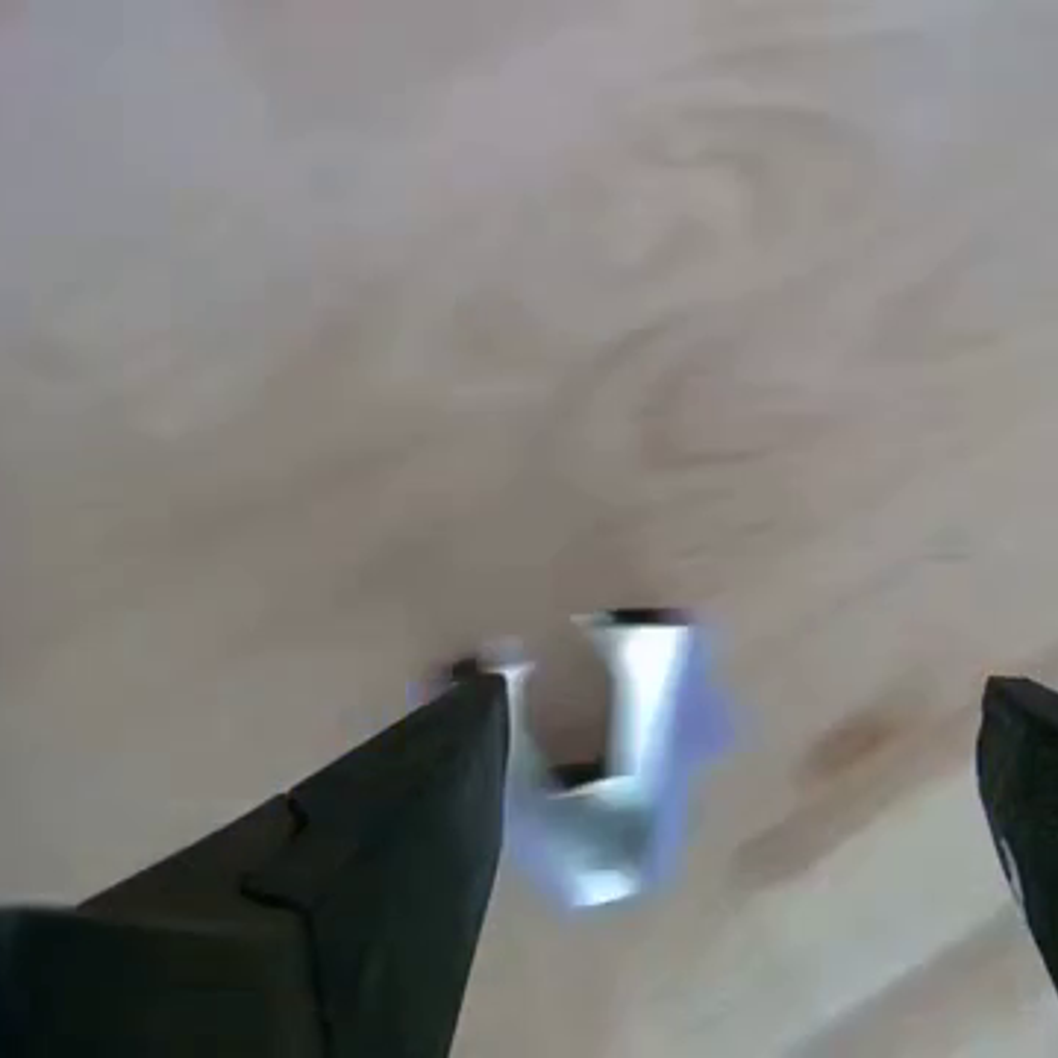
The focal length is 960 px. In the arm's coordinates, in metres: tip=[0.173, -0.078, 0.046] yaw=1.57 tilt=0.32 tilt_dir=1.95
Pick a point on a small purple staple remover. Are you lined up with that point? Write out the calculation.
Small purple staple remover: pixel (615, 747)
Spot straight below the gripper: (605, 574)
Gap right in the picture: about -0.002 m
Gap up in the picture: about -0.026 m
Picture right, in the arm's axes = (cos(yaw), sin(yaw)) = (cos(1.57), sin(1.57)) = (0.001, 1.000)
Picture up, in the arm's axes = (-sin(yaw), cos(yaw)) = (-1.000, 0.001)
Move = gap right * picture right + gap up * picture up = -0.002 * (0.001, 1.000) + (-0.026) * (-1.000, 0.001) = (0.026, -0.002) m
New position = tip + move = (0.173, -0.078) + (0.026, -0.002) = (0.199, -0.080) m
Length of the move = sqrt(0.026^2 + (-0.002)^2) = 0.026 m
Lined up (within 0.02 m)? 0.026 >= 0.02, so no
